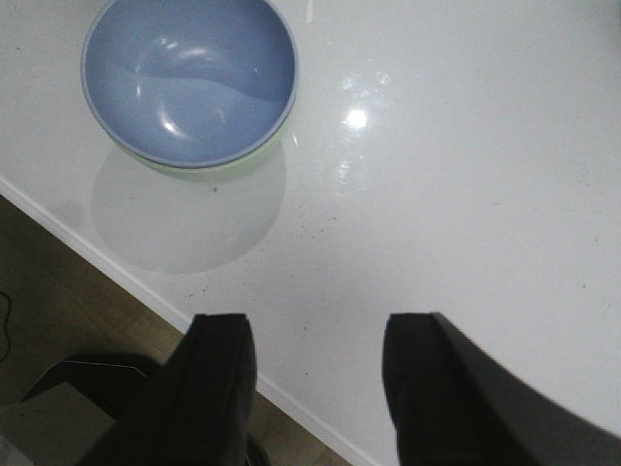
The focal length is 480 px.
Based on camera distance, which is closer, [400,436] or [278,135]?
[400,436]

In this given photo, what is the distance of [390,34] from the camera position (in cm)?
41.3

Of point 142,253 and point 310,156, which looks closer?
point 142,253

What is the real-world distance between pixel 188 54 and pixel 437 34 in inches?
8.31

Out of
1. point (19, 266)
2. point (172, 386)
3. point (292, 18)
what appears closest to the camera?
point (172, 386)

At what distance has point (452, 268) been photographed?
0.342 metres

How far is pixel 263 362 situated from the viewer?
31.5 cm

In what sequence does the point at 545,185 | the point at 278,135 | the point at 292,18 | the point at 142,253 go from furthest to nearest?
the point at 292,18, the point at 545,185, the point at 142,253, the point at 278,135

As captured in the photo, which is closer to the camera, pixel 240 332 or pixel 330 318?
pixel 240 332

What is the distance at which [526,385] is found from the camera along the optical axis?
8.3cm

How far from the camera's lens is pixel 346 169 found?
1.202ft

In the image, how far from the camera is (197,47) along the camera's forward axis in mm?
359

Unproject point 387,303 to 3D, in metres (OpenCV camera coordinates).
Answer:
(0.056, 0.057, 0.331)

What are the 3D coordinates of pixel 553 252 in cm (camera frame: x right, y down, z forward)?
(17.8, 2.2, 34.8)

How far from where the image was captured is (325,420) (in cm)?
30.5

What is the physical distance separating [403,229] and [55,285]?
861 millimetres

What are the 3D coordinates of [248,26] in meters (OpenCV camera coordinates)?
(-0.041, -0.138, 0.339)

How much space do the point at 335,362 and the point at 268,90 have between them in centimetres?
19.6

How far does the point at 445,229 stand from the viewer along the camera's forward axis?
35.2 cm

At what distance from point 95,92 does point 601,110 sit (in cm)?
38.3

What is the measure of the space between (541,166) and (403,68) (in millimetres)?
136

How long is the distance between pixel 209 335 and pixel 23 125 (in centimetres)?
34.6

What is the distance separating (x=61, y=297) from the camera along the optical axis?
100.1 centimetres
